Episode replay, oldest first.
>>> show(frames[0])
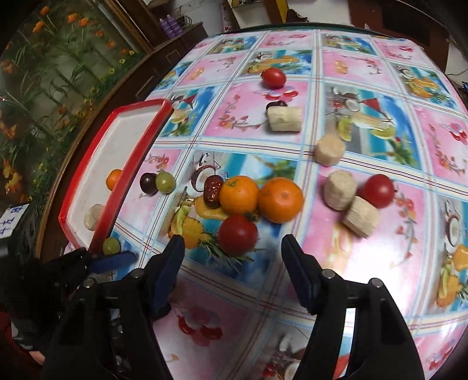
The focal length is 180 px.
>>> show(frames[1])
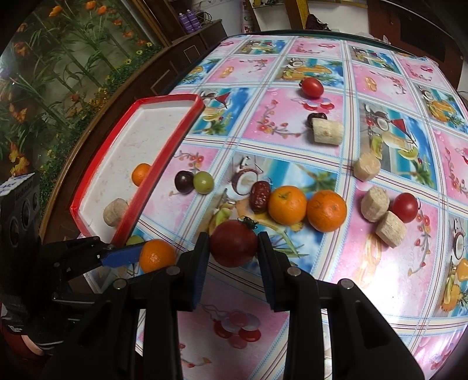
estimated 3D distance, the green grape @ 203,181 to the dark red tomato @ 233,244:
106 mm
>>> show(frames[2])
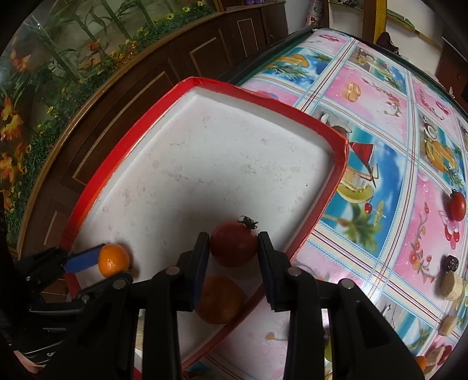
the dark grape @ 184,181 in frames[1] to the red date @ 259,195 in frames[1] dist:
91 mm
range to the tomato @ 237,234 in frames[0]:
131 mm
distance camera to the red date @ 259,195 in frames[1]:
166 mm
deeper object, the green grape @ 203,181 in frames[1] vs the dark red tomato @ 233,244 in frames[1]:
the green grape
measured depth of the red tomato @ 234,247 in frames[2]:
104 mm
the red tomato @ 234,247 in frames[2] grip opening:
29 mm
